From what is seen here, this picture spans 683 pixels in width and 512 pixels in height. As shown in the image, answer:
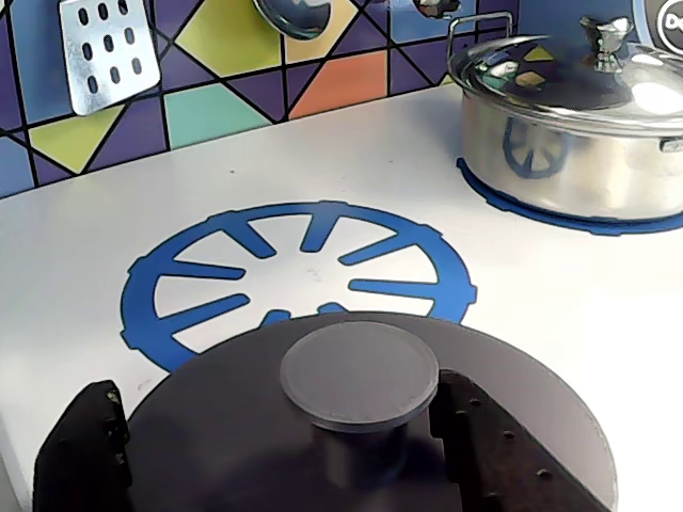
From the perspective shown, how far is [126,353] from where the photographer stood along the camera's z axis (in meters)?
0.16

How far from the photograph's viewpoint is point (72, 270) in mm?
202

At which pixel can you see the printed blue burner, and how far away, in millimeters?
(212, 273), 196 millimeters

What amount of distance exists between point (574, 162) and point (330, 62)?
0.470 ft

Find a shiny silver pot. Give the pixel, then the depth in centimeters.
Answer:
(575, 139), 20.2 centimeters

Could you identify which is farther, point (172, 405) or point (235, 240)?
point (235, 240)

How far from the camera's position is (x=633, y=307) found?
17.5 cm

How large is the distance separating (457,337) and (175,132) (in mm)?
177

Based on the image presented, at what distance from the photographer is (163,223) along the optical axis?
8.91 inches

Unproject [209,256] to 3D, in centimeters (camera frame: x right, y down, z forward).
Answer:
(-4.6, 0.1, 20.5)

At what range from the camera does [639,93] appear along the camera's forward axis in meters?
0.22

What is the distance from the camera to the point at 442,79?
0.35 m

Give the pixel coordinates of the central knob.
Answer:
[358, 374]

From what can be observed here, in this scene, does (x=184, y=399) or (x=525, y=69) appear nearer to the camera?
(x=184, y=399)

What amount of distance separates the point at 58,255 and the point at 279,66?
13.3cm

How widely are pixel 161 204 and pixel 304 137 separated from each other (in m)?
0.08

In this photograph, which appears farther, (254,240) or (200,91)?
(200,91)

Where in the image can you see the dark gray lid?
[212,426]

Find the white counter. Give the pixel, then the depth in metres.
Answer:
(554, 320), 0.170 metres

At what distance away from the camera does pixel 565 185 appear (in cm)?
21.2

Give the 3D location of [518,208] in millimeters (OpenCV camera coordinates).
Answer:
(50, -14, 229)

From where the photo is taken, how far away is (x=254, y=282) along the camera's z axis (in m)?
0.19
